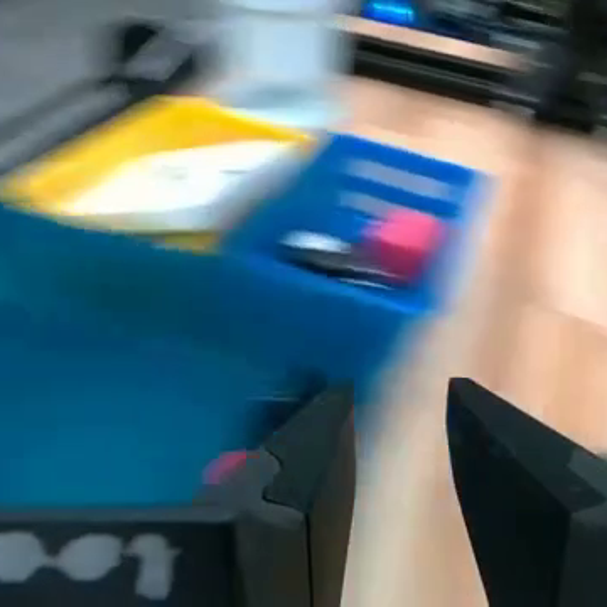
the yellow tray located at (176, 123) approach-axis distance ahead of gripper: 31.7 cm
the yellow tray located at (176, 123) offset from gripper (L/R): 14.2 cm to the left
